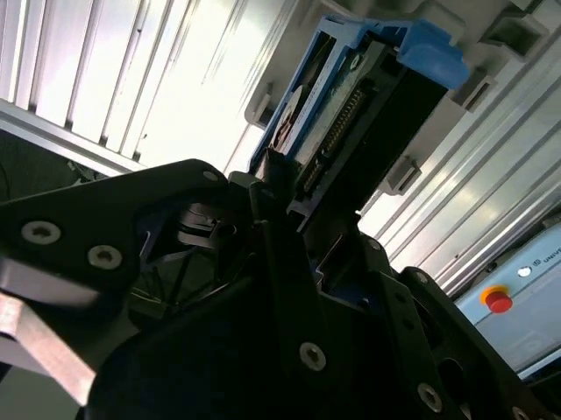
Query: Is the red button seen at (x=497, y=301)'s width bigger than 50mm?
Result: No.
